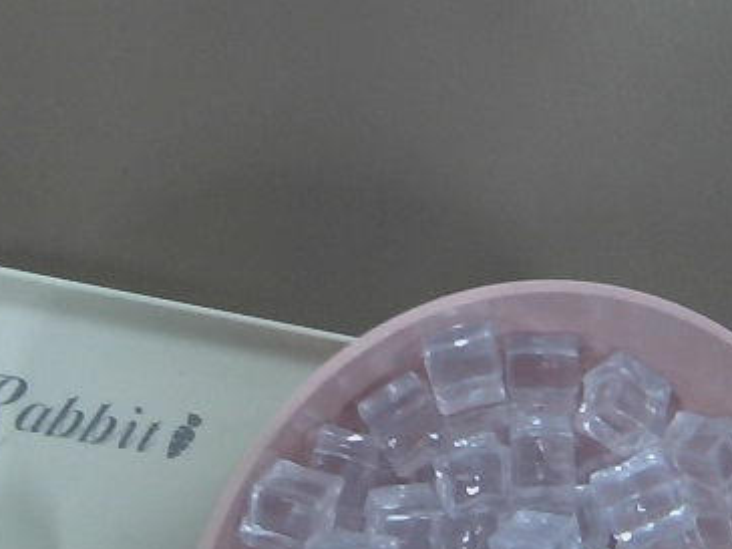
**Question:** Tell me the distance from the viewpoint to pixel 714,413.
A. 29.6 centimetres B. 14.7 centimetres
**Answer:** A

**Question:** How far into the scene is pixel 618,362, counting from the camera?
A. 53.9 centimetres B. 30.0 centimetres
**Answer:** B

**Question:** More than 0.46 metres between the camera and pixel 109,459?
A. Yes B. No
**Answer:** B

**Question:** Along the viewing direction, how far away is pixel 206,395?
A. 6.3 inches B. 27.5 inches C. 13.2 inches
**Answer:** C

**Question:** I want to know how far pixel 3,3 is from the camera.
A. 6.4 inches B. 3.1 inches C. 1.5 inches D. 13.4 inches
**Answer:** D

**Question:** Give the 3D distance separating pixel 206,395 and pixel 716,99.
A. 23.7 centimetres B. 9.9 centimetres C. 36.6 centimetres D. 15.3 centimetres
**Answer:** A

